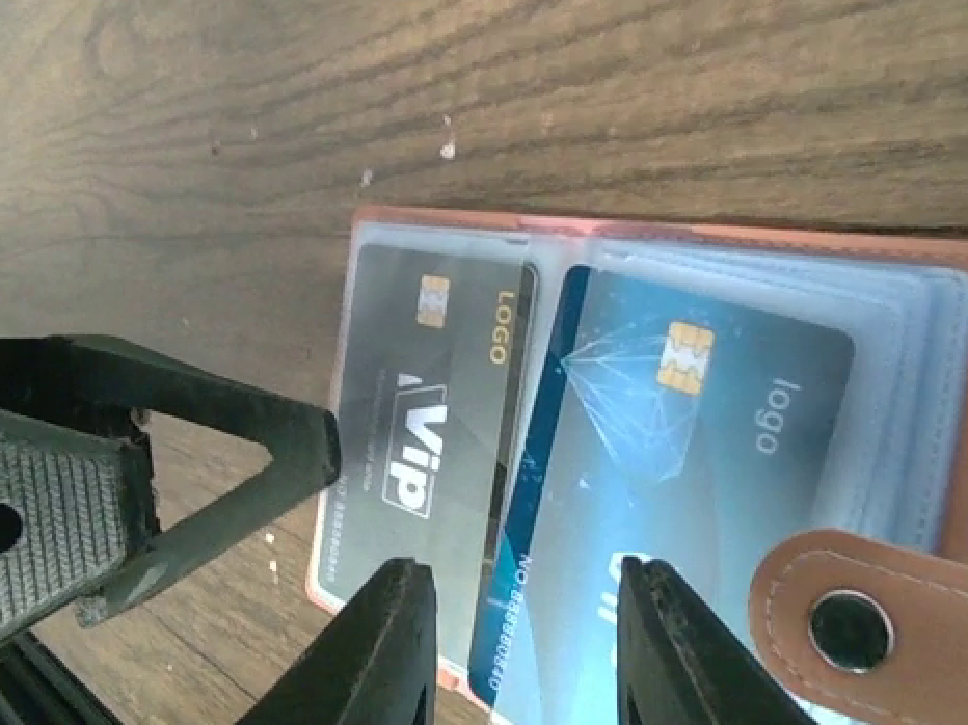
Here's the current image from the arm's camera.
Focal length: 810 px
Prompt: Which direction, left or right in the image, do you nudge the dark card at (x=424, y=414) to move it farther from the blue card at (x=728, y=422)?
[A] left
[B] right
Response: A

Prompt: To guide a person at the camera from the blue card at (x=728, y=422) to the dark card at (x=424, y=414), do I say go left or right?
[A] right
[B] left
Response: B

